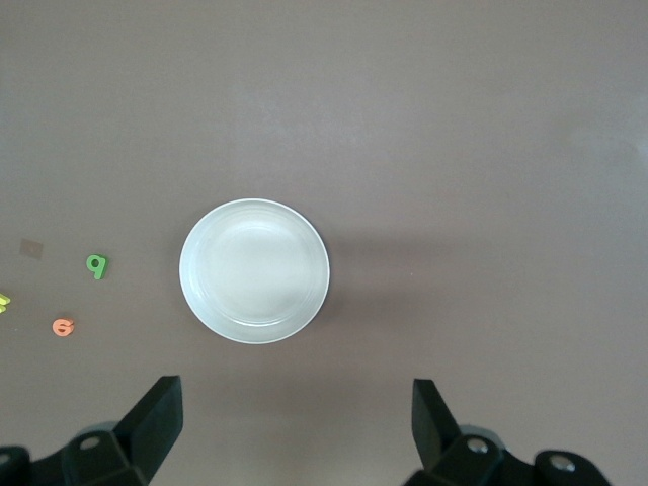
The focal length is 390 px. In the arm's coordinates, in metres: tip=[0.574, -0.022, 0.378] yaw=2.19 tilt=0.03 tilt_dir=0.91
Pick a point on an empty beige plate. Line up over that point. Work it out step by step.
Empty beige plate: at (255, 270)
Where the gripper would land: (313, 250)
Error right in the image ≈ -0.081 m
Error up in the image ≈ -0.029 m
Image right, in the arm's axes = (cos(yaw), sin(yaw)) = (cos(2.19), sin(2.19)) = (-0.580, 0.814)
Image up, in the arm's axes = (-sin(yaw), cos(yaw)) = (-0.814, -0.580)
Move = error right × image right + error up × image up = -0.081 × (-0.580, 0.814) + (-0.029) × (-0.814, -0.580) = (0.071, -0.049) m
Target = tip + move = (0.574, -0.022) + (0.071, -0.049) = (0.645, -0.071) m
Distance to move = √(0.071² + (-0.049)²) = 0.086 m
Lined up before moving (within 0.02 m)? 0.086 ≥ 0.02, so no
